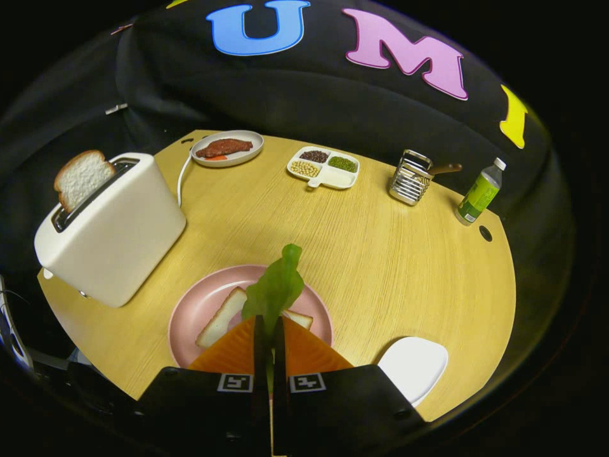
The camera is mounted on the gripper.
how far past the white toaster at <113, 228> is the round wooden table at <399, 266>, depth-wise
Give it in mm. No need to be exact.
About 147mm
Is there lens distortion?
Yes, the image has a strong fisheye curve with dark edges.
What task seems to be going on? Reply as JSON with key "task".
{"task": "placing lettuce on bread to make a sandwich"}
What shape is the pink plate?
Round
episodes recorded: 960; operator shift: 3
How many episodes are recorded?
960 episodes have been recorded.
